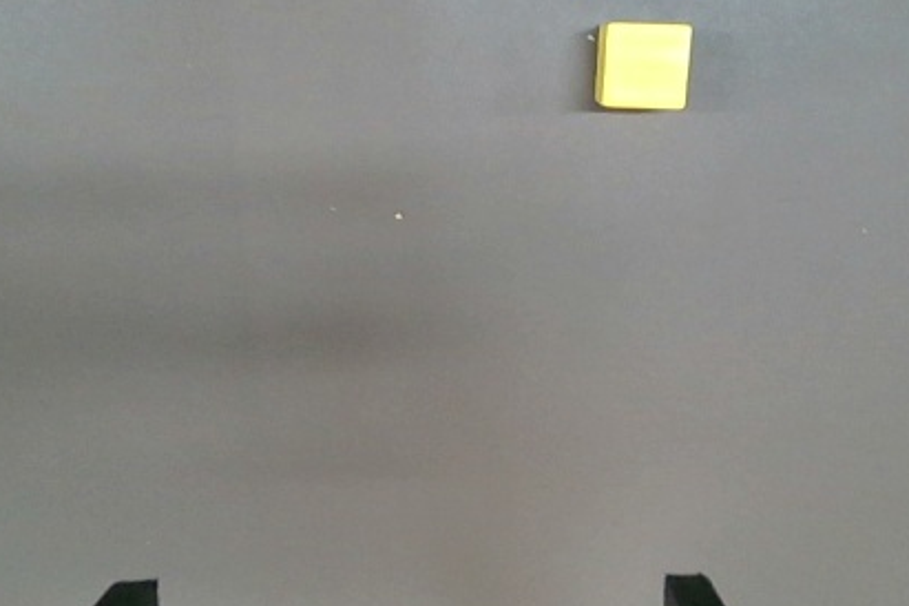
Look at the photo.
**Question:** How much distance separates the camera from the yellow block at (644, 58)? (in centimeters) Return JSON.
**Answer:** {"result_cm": 51}

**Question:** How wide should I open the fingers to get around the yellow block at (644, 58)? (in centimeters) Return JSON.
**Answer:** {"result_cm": 5}

